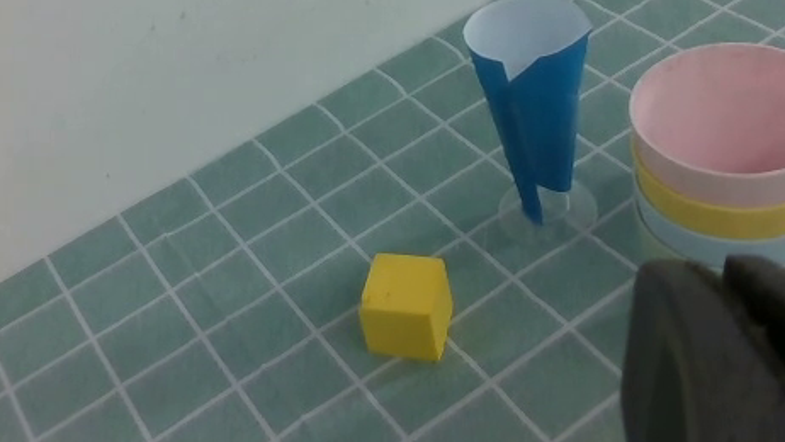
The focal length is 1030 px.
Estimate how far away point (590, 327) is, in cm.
51.0
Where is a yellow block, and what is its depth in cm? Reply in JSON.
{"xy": [405, 311], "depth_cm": 49.6}
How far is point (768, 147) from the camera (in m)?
0.445
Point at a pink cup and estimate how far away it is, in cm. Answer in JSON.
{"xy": [717, 145], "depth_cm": 45.3}
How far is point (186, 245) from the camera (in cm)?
62.1
